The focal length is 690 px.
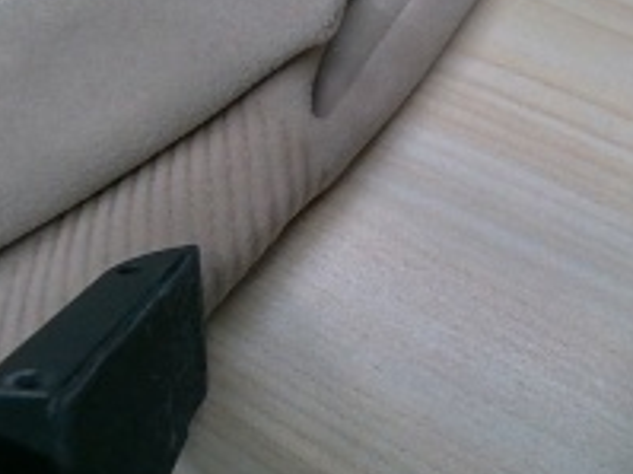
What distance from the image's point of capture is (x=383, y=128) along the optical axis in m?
0.13

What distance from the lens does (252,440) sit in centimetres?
10.7

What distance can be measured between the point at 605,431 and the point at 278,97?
0.08 metres

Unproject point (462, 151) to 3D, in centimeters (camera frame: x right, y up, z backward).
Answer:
(2.7, 1.6, -12.6)

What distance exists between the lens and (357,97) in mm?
129

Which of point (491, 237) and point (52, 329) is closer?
point (52, 329)

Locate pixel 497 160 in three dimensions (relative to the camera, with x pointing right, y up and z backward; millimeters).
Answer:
(33, 14, -124)

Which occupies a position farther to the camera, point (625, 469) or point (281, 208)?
point (281, 208)

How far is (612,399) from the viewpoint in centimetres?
10.2

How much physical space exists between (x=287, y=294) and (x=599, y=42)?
0.08m

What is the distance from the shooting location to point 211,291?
0.11 meters

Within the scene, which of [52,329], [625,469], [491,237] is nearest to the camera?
[52,329]

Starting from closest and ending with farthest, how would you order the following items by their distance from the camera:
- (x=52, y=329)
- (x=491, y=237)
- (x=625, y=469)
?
(x=52, y=329), (x=625, y=469), (x=491, y=237)

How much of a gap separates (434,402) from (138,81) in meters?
0.07

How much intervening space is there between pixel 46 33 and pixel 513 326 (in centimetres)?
9.2

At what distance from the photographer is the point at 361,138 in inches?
5.03

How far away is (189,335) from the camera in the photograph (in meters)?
0.09

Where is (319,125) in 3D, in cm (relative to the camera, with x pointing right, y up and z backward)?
(0.1, 2.0, -12.5)

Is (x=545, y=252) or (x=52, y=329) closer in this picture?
(x=52, y=329)

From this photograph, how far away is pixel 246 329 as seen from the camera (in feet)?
0.38

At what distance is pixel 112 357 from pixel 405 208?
0.07 meters

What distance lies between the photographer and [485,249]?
11.6 cm
